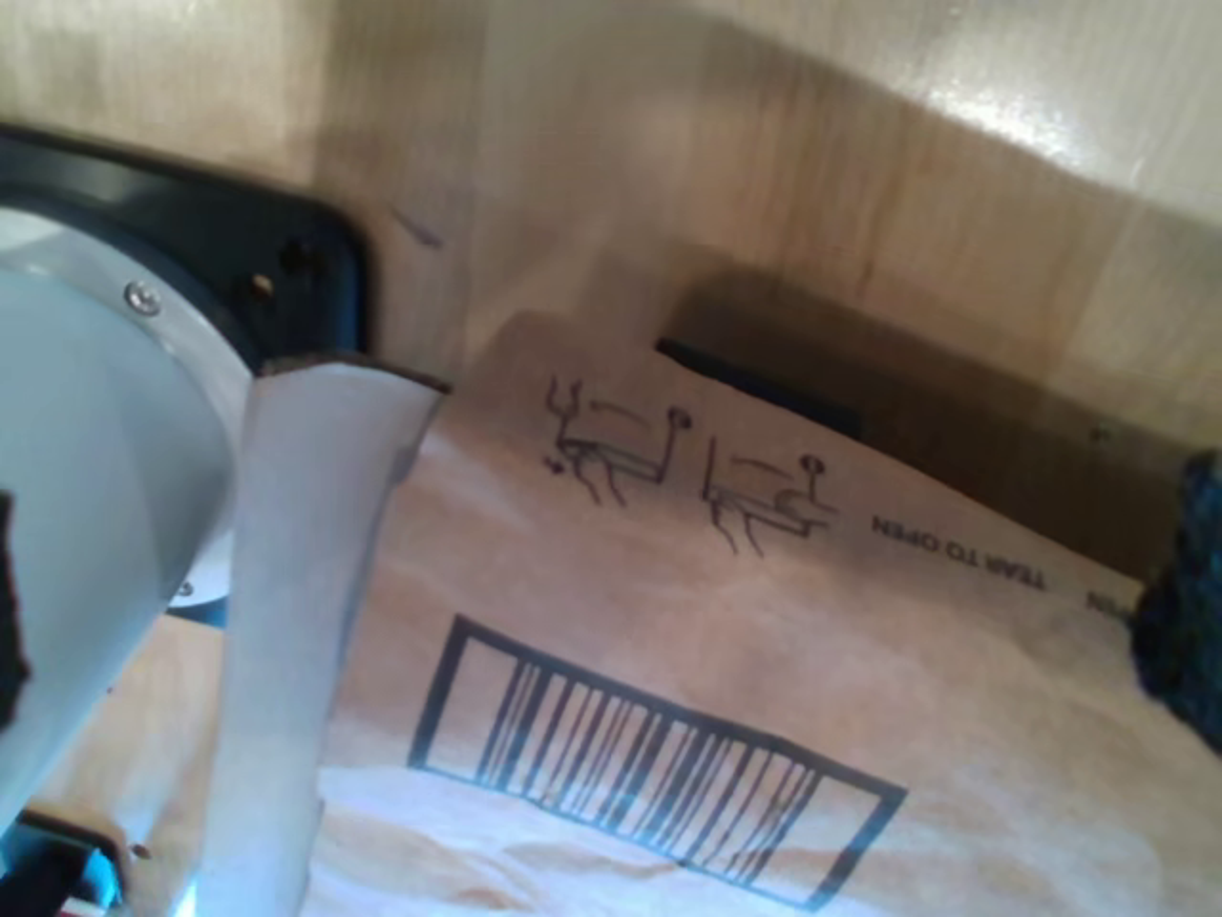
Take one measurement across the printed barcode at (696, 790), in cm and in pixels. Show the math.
Real span ≈ 7.5 cm
Edge pixels: (431, 690), (863, 853)
Apparent span = √((863 − 431)² + (853 − 690)²) = 462 px
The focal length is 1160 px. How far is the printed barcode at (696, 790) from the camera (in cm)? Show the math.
Depth = focal length × real span / apparent span = 1160 × 7.5 / 462 = 18.8 cm
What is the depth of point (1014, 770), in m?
0.179
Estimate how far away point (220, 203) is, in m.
0.262
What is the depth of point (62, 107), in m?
0.263
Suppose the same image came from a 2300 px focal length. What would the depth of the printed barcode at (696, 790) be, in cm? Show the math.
Depth = focal length × real span / apparent span = 2300 × 7.5 / 462 = 37.3 cm
